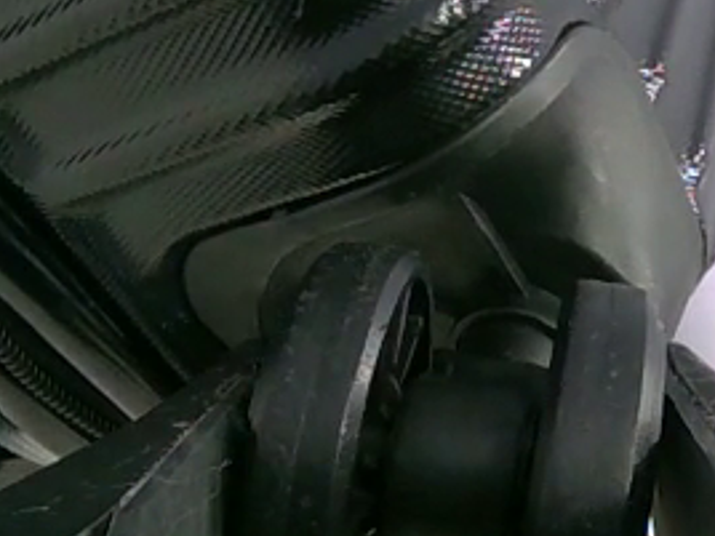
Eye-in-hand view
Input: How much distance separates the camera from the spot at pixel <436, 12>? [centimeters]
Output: Approx. 20.4 centimeters.
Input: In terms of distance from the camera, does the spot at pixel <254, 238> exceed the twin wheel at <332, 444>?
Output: Yep.
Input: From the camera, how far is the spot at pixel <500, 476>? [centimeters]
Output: Approx. 11.5 centimeters.
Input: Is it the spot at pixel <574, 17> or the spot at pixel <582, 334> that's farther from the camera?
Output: The spot at pixel <574, 17>.
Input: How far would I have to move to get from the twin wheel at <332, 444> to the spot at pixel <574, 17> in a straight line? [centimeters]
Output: Approx. 15.0 centimeters.
